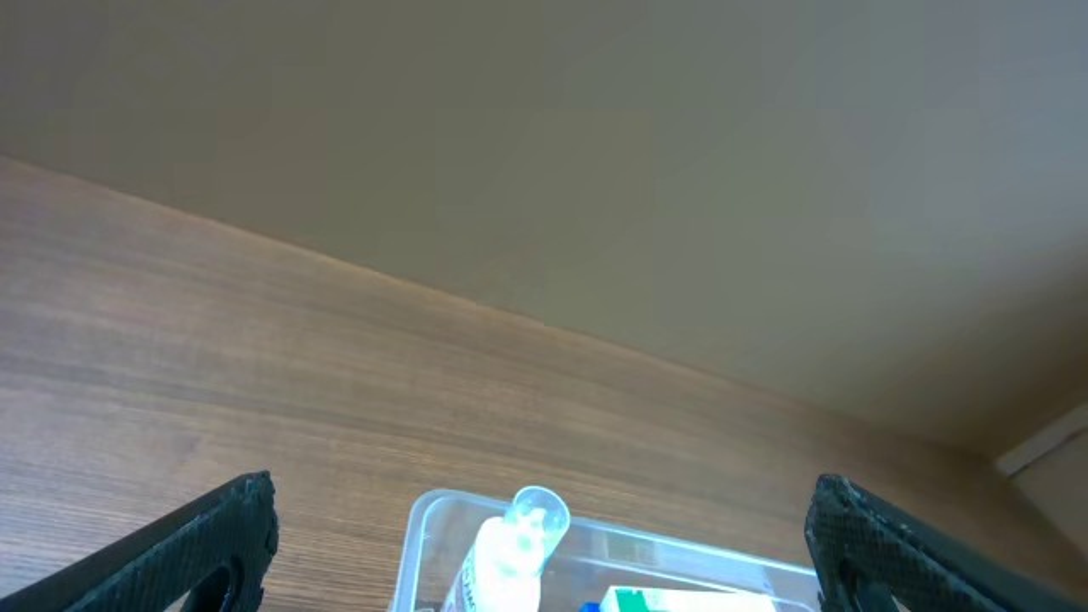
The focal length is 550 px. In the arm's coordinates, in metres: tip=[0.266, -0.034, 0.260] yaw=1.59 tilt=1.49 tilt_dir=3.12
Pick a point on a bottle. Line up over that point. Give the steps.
Bottle: pixel (497, 583)
Where the gripper would land: below the picture
Offset right in the picture ≈ 0.050 m
Offset up in the picture ≈ 0.096 m
Picture right, in the arm's axes = (cos(yaw), sin(yaw)) = (cos(1.59), sin(1.59)) = (-0.019, 1.000)
Picture up, in the arm's axes = (-sin(yaw), cos(yaw)) = (-1.000, -0.019)
Move = offset right · picture right + offset up · picture up = 0.050 · (-0.019, 1.000) + 0.096 · (-1.000, -0.019) = (-0.097, 0.048) m
New position = tip + move = (0.266, -0.034) + (-0.097, 0.048) = (0.169, 0.014) m
Distance to move = √((-0.097)² + 0.048²) = 0.108 m
Lined up before moving (within 0.02 m)? 0.108 ≥ 0.02, so no
